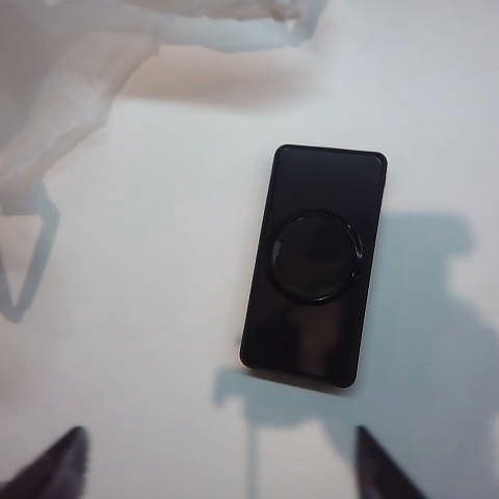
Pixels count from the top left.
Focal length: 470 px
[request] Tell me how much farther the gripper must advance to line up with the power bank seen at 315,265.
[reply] approx. 6.7 in
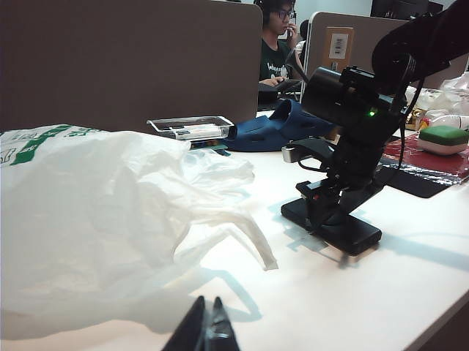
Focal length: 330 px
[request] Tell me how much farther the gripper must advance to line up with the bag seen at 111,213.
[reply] approx. 7.3 in
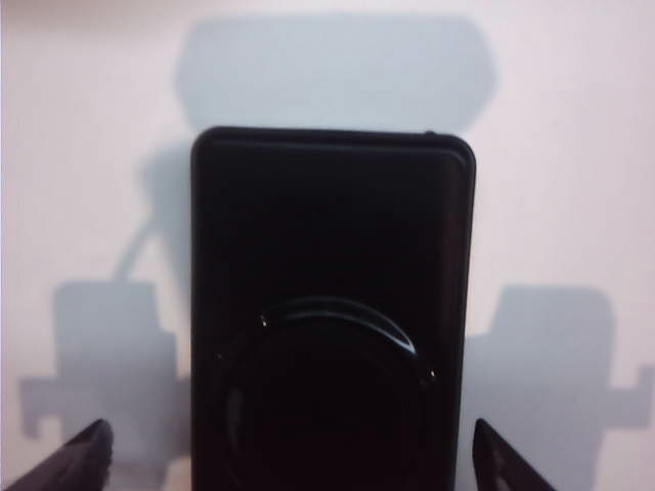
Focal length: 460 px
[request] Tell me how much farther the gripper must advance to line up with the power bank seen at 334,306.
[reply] approx. 1.1 in
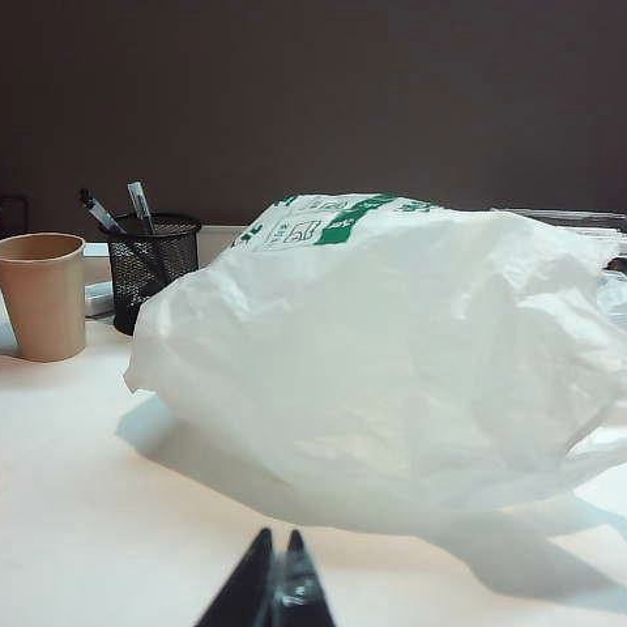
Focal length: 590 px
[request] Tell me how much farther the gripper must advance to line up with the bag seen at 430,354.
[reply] approx. 7.9 in
